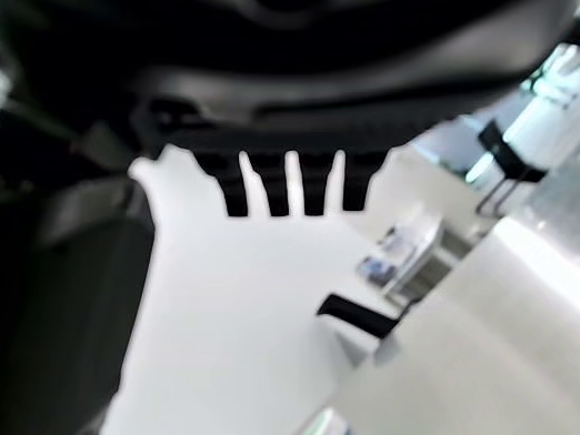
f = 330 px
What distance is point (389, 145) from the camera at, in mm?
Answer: 73
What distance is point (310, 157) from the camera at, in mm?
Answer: 101
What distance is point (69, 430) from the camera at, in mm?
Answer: 76
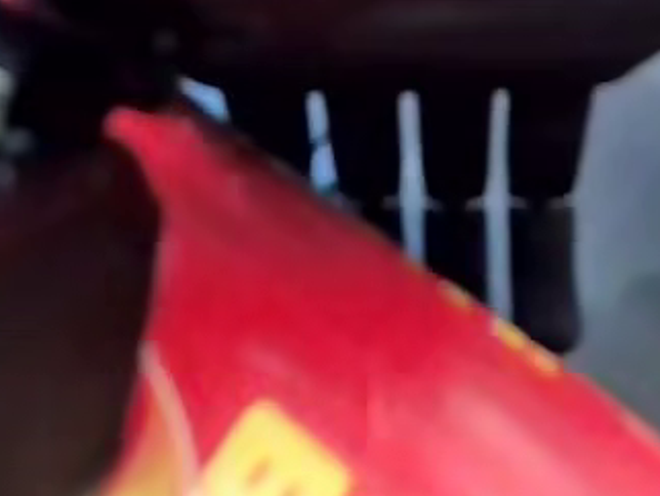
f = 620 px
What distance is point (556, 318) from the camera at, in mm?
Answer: 106
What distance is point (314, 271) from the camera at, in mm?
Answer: 88
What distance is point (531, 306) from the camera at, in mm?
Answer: 106
